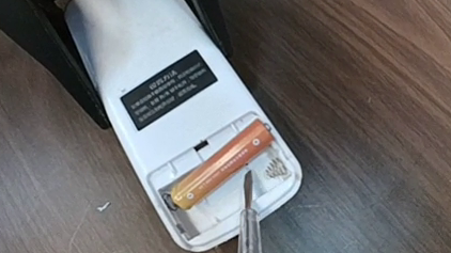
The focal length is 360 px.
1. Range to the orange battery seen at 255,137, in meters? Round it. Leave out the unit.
0.13
